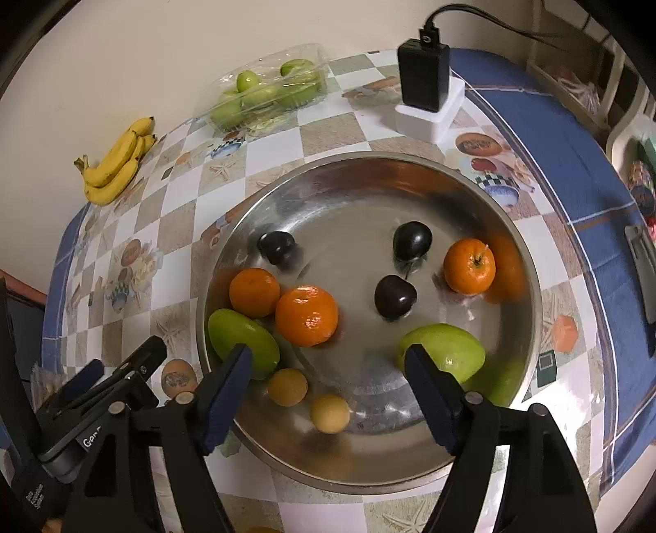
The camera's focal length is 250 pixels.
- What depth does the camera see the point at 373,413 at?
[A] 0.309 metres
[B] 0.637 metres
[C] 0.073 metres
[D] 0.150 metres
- D
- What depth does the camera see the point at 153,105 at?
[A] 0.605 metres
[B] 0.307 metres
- B
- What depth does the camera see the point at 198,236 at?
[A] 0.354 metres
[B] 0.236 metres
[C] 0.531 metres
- B
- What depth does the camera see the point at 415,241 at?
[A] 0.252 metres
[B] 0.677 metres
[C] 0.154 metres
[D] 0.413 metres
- C
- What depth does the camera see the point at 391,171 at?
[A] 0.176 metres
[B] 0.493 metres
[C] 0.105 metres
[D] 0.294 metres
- A
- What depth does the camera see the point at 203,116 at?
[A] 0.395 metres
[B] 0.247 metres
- B
